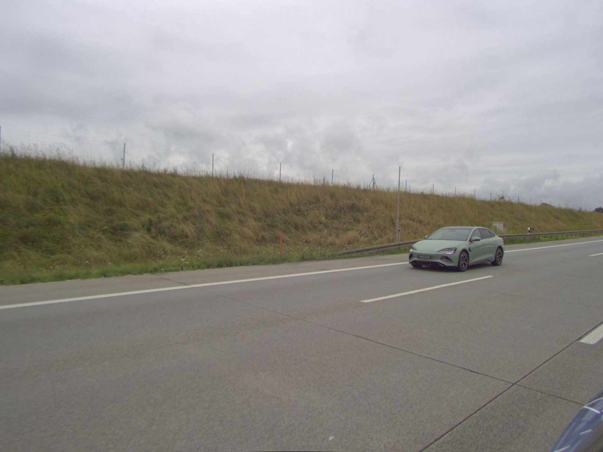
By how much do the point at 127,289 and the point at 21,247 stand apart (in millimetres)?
7253

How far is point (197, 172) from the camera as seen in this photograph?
2174cm

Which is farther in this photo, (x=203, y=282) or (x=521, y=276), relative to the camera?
(x=521, y=276)

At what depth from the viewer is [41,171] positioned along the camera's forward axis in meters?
16.1

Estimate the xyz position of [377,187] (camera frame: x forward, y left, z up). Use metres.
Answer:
(31.75, -6.39, 3.14)

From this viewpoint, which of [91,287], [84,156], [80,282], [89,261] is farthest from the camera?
[84,156]

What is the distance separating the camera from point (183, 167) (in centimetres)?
2126

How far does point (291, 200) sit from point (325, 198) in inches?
125

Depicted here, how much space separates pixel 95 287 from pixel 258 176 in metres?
16.5

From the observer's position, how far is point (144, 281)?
32.3 feet

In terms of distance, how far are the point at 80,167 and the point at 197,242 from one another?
6721 mm

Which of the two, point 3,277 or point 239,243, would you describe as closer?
point 3,277

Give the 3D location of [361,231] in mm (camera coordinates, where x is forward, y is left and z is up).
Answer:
(24854, -3971, -311)

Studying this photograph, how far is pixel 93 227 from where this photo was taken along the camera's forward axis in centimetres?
1492

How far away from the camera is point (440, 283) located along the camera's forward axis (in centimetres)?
975

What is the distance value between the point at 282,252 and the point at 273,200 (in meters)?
5.17

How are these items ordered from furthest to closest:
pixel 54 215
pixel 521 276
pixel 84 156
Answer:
pixel 84 156 > pixel 54 215 > pixel 521 276

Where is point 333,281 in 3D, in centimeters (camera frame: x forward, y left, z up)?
(978, -83, -141)

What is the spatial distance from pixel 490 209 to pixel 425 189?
10395 millimetres

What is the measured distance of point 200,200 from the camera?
19332 millimetres

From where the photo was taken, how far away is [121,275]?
1085 cm

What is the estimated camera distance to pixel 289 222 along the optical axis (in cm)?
2169
